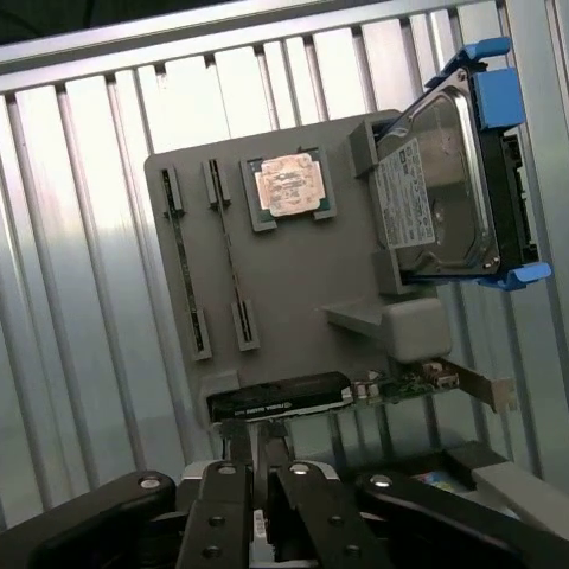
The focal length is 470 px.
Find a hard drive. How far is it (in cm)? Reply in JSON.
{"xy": [447, 190], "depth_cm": 24.6}
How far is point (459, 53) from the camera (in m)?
0.220
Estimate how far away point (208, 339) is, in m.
0.341
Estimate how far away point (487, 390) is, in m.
0.257
